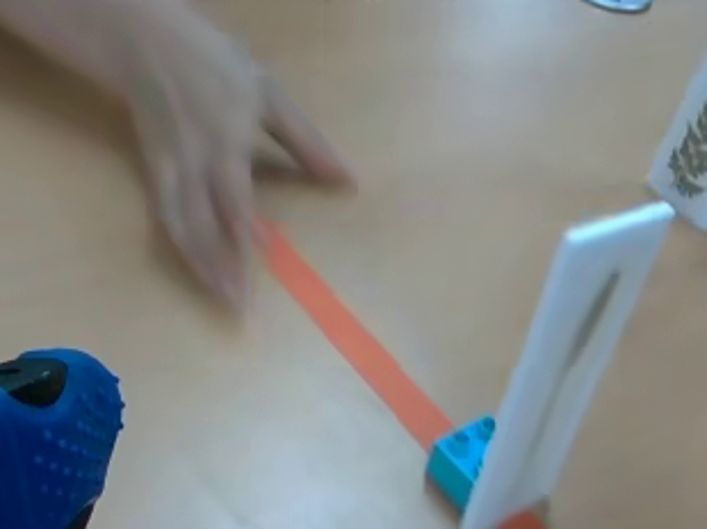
<question>Give the depth of point (42,5) relative to the camera. Reply in plain English.</question>
<answer>Relative to the camera, point (42,5) sits at a depth of 476 millimeters.</answer>
<question>I want to know how far point (509,233) is from the camera. Reply in plain English.</question>
<answer>The estimated depth of point (509,233) from the camera is 508 millimeters.</answer>
<question>Measure how far point (42,5) and point (370,347) are from each other. Reply in plain English.</question>
<answer>The distance of point (42,5) from point (370,347) is about 243 millimeters.</answer>
<question>From this vantage point, how far off is point (103,527)? Reply in plain English.</question>
<answer>The depth of point (103,527) is 323 millimeters.</answer>
<question>I'm checking: point (632,5) further than 600 millimeters from the camera? (Y/N)</question>
<answer>Y.</answer>
<question>Of the two, point (370,347) and point (183,498), which is closest to the camera? Reply in plain English.</question>
<answer>Looking at point (370,347) and point (183,498), what sits nearer the lens is point (183,498).</answer>
<question>Point (642,151) — depth? Reply in plain English.</question>
<answer>Measured from the camera, point (642,151) is 608 millimeters away.</answer>
